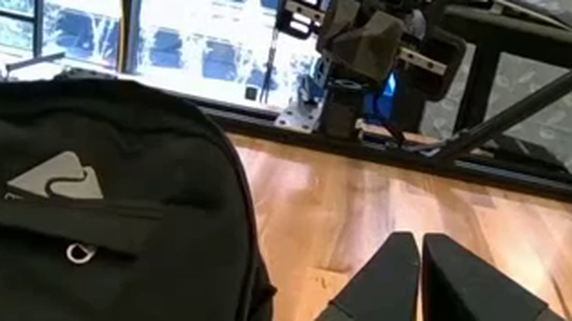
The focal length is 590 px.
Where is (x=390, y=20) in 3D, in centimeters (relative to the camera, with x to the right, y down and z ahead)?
(9.7, -12.8, 53.0)

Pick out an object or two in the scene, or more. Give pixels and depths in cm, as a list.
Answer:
- small grey logo (49, 177): 33.4 cm

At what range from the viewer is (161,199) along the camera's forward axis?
1.020 ft

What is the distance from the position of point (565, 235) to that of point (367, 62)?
10.99 inches

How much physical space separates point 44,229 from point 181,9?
287.5 centimetres

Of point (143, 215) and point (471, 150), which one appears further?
point (471, 150)

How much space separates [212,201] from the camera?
0.280 m

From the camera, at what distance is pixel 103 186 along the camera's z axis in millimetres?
335

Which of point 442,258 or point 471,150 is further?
point 471,150

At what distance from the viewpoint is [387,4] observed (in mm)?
544

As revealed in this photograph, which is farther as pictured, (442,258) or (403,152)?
(403,152)

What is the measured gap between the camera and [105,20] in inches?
121.49

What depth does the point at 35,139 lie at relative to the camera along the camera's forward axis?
0.343m

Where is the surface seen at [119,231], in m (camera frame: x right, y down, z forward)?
(-0.076, 0.033, 0.283)

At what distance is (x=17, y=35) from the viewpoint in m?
3.155

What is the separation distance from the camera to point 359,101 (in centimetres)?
70.4

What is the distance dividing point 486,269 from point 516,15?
103.6cm

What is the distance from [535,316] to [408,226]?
48.9 cm
